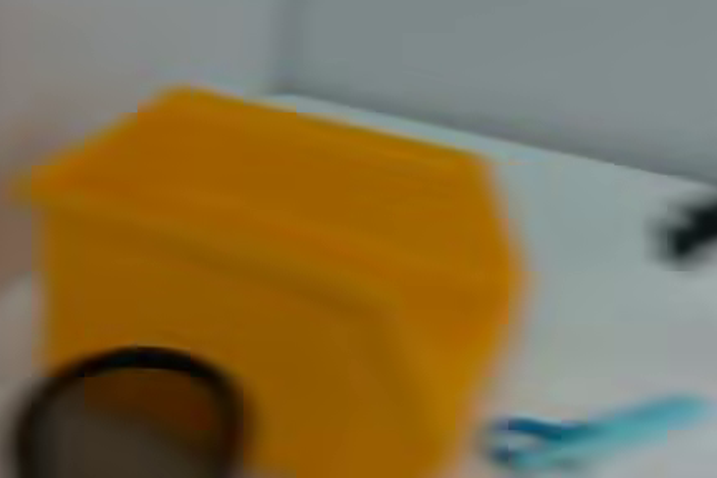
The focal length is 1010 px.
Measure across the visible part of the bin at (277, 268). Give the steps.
True size ≈ 21.5 cm
Edge pixels: (36, 235), (499, 344)
Size in the image = √((499 − 36)² + (344 − 235)²) = 476 px
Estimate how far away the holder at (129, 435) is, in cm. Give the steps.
True size ≈ 7.6 cm
Edge pixels: (19, 415), (242, 415)
Size in the image = 242 − 19 = 223 px
Depth = focal length × true size ÷ size in the image = 1010 × 7.6 ÷ 223 = 34.4 cm
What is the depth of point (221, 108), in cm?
54.4
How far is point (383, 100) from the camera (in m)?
0.869
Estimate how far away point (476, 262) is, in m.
0.508
